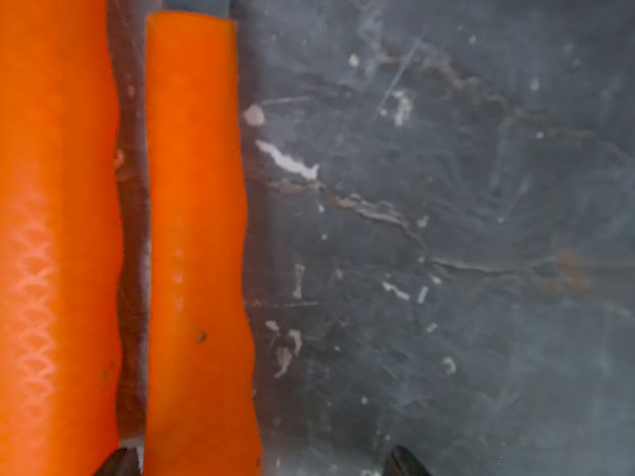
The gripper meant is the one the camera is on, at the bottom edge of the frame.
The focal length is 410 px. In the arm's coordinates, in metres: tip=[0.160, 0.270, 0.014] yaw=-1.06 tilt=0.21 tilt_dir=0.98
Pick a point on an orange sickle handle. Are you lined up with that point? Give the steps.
Orange sickle handle: pixel (50, 231)
Spot straight below the gripper: (269, 443)
Gap right in the image ≈ -0.038 m
Gap up in the image ≈ 0.056 m
Image right, in the arm's axes = (cos(yaw), sin(yaw)) = (cos(-1.06), sin(-1.06)) = (0.489, -0.872)
Image up, in the arm's axes = (-sin(yaw), cos(yaw)) = (0.872, 0.489)
Move = gap right × image right + gap up × image up = -0.038 × (0.489, -0.872) + 0.056 × (0.872, 0.489) = (0.030, 0.061) m
Goal = tip + move = (0.160, 0.270) + (0.030, 0.061) = (0.190, 0.331) m
Distance to move = √(0.030² + 0.061²) = 0.068 m
Lined up (within 0.02 m)? 0.068 ≥ 0.02, so no
